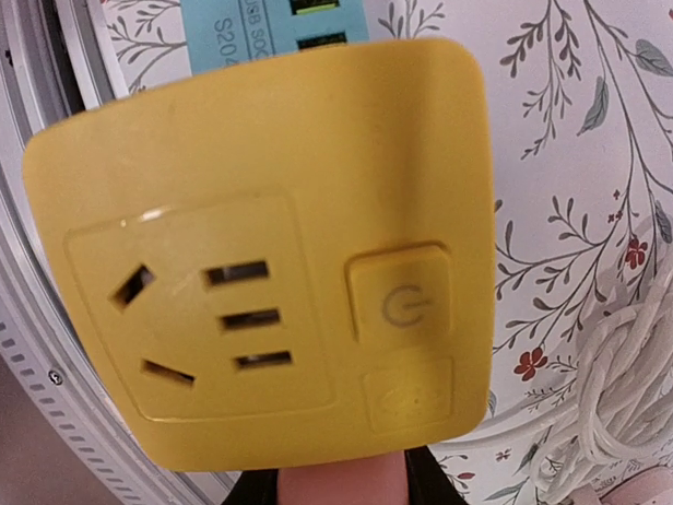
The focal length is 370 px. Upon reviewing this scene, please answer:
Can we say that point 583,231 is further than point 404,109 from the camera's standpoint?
Yes

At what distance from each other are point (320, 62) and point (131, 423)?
0.059 meters

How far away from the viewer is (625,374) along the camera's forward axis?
120mm

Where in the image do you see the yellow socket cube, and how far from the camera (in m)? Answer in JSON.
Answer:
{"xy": [270, 282], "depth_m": 0.043}

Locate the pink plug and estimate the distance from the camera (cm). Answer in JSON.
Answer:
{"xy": [341, 486], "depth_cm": 6.2}

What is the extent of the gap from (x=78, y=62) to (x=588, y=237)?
0.231m

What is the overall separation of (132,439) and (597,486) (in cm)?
33.6

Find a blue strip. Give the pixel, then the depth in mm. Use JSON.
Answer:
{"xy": [221, 31], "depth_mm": 83}

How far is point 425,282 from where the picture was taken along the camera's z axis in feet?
0.145

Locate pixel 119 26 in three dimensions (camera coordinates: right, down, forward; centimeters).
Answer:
(-8.3, -8.6, 10.8)

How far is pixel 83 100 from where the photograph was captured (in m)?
0.125

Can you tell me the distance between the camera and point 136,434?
0.051 m

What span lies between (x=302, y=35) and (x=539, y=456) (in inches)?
9.33

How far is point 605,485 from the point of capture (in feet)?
0.671

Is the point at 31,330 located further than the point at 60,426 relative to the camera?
No

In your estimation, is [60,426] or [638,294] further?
[60,426]

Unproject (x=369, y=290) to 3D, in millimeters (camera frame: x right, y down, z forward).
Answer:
(4, 4, 44)

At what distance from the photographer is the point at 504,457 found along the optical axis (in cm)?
18.1

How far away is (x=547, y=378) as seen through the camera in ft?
0.525

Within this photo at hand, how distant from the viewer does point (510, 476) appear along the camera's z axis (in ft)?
0.620
